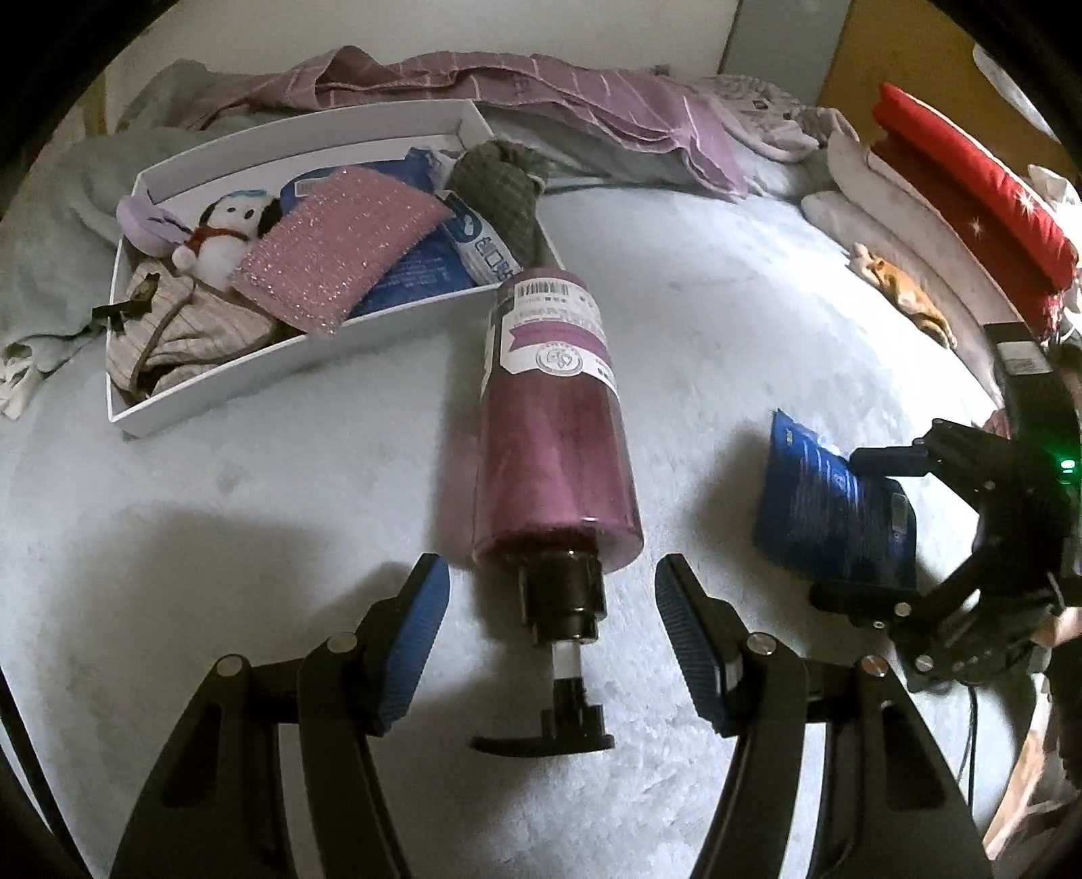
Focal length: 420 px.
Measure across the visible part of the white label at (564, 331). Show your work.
True size: about 4.6 cm
Opposite edges: (496, 319), (605, 339)
Size in pixels = sqrt((605 - 496)^2 + (339 - 319)^2) = 111 px
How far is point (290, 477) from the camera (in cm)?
14.8
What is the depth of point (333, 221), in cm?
16.9
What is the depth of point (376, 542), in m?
0.142
